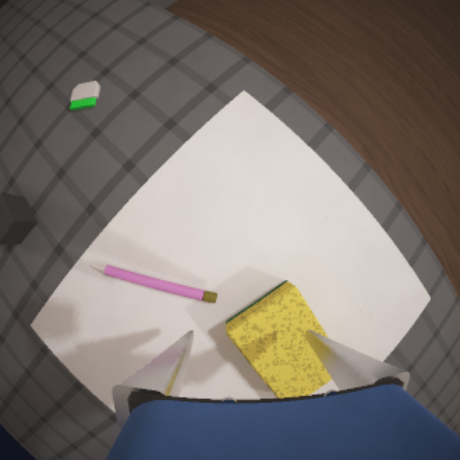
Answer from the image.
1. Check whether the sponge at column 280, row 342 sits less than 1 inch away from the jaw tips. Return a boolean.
false
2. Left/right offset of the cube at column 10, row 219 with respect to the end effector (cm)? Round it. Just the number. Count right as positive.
-21
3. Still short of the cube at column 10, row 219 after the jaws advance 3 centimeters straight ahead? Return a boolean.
false
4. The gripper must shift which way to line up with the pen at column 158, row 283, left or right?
left
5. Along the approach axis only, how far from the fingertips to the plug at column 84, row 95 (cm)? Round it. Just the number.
4
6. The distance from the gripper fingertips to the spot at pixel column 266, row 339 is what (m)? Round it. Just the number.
0.03
